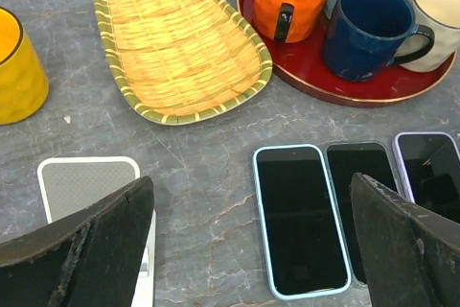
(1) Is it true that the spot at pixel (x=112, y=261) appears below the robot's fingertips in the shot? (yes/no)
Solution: Yes.
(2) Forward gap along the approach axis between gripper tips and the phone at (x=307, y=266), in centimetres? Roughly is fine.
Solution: 5 cm more.
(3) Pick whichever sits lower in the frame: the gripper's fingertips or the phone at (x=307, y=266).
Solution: In the frame, the phone at (x=307, y=266) appears lower than the gripper's fingertips.
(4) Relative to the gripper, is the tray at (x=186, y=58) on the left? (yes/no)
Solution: yes
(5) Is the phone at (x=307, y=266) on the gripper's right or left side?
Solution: I'd say right.
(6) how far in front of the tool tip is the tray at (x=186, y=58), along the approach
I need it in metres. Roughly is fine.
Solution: Close to 0.28 m.
